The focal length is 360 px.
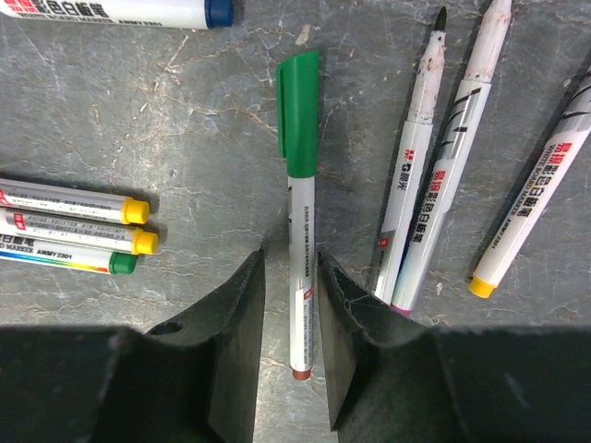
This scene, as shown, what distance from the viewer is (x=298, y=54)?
0.408 ft

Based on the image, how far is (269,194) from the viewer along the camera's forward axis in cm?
14.4

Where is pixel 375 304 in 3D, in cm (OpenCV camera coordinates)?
(2.1, 2.1, 9.3)

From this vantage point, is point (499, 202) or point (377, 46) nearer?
point (377, 46)

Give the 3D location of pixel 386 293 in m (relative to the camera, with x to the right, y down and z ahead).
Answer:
(0.038, 0.029, 0.150)

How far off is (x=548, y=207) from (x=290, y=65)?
11.8cm

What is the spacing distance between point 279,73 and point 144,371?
0.108m

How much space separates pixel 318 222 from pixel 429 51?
0.074 m

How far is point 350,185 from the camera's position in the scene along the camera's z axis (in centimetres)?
14.3

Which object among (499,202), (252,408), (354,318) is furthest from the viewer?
(499,202)

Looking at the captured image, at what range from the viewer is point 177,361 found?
45 mm

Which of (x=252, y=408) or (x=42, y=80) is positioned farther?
(x=42, y=80)

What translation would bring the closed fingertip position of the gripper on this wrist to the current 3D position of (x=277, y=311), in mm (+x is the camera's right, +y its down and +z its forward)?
(-6, 24, 17)

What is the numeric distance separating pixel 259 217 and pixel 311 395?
103 millimetres

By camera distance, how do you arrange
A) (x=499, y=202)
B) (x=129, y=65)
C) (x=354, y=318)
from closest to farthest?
1. (x=354, y=318)
2. (x=129, y=65)
3. (x=499, y=202)

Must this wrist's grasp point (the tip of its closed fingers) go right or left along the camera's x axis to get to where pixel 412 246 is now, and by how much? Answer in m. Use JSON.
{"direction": "right", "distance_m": 0.048}

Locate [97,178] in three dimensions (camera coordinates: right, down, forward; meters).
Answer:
(-0.078, -0.017, 0.141)

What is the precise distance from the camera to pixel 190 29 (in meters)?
0.121

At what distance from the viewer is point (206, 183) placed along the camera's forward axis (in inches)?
5.59

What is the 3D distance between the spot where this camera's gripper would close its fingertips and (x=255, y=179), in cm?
3.7

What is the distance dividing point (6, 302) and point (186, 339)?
0.150 metres

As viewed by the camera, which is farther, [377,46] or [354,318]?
[377,46]

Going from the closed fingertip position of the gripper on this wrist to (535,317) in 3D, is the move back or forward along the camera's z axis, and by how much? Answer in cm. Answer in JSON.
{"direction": "forward", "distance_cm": 1.9}

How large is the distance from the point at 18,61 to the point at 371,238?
0.478ft

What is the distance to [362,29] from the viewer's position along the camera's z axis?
0.121 metres

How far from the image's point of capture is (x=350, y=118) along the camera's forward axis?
13.3 cm

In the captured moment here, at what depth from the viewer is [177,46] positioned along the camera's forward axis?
0.404ft
